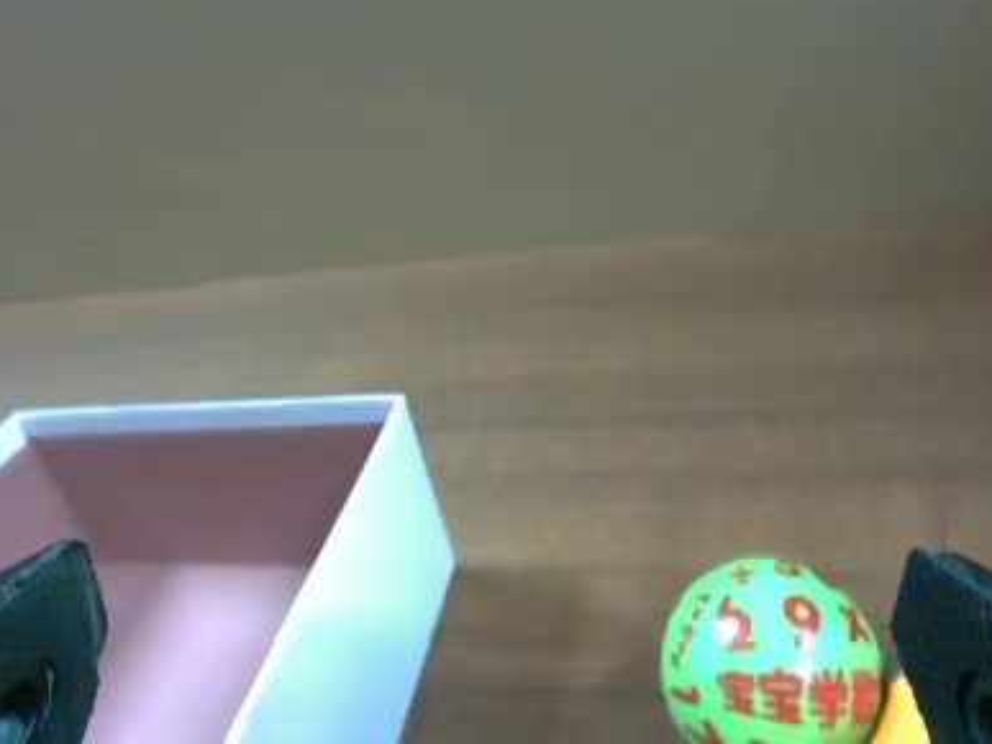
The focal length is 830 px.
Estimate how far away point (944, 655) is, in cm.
8.6
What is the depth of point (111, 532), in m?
0.386
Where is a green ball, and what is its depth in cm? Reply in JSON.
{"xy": [770, 655], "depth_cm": 22.7}
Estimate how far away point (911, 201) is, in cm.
59.2
